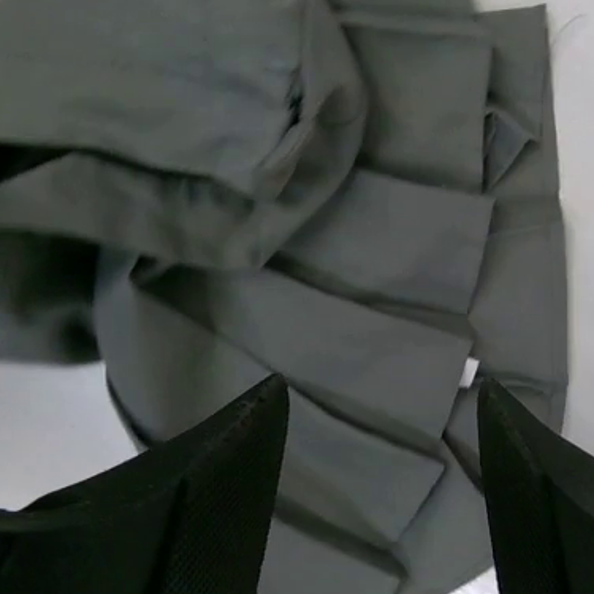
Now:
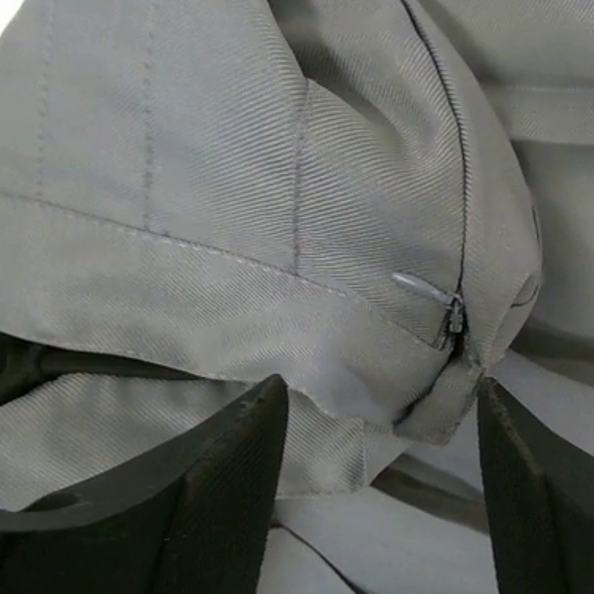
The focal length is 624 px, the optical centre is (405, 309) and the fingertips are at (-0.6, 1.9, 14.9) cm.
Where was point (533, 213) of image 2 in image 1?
[360, 64]
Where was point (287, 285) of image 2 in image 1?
[201, 93]
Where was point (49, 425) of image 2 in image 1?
[53, 181]
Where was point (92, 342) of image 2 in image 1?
[79, 143]
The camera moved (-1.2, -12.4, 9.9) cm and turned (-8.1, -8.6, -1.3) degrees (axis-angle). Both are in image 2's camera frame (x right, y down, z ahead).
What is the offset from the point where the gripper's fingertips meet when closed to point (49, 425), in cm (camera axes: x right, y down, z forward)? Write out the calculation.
Same point in image 1: (53, 181)
Lens distortion: small
With the camera's turn undone = (53, 181) rotated by (8.1, 8.6, 1.3) degrees = (161, 91)
Parallax in y = 91 - 425 = -334 px
Pixels from centre = 91 - 309 = -218 px
Depth = (focal length × move down - pixels from centre × move ahead) / parallax = (624 × (-12.4) - (-218) × 9.9) / (-334) = (-7737.6 - (-2158.2)) / (-334) = -5579.4 / (-334) = 16.7 cm
Right of the camera = (x - centre x) × depth / focal length = (49 - 405) × 16.7 / 624 = -9.5 cm
Down from the camera = (y - centre y) × depth / focal length = (425 - 309) × 16.7 / 624 = 3.1 cm
Offset = (right, down, depth) - fingertips = (-9.5, 3.1, 16.7) - (-0.6, 1.9, 14.9) = (-8.9, 1.2, 1.8) cm
Between the fingers? no
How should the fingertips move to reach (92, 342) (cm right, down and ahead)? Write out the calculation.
Same point in image 1: (79, 143)
Lens distortion: small
With the camera's turn undone = (79, 143) rotated by (8.1, 8.6, 1.3) degrees = (183, 52)
Parallax in y = 52 - 342 = -290 px
Pixels from centre = 52 - 309 = -257 px
Depth = (focal length × move down - pixels from centre × move ahead) / parallax = (624 × (-12.4) - (-257) × 9.9) / (-290) = (-7737.6 - (-2544.3)) / (-290) = -5193.3 / (-290) = 17.9 cm
Right of the camera = (x - centre x) × depth / focal length = (92 - 405) × 17.9 / 624 = -9.0 cm
Down from the camera = (y - centre y) × depth / focal length = (342 - 309) × 17.9 / 624 = 0.9 cm
Offset = (right, down, depth) - fingertips = (-9.0, 0.9, 17.9) - (-0.6, 1.9, 14.9) = (-8.4, -1.0, 3.0) cm
Between the fingers? no
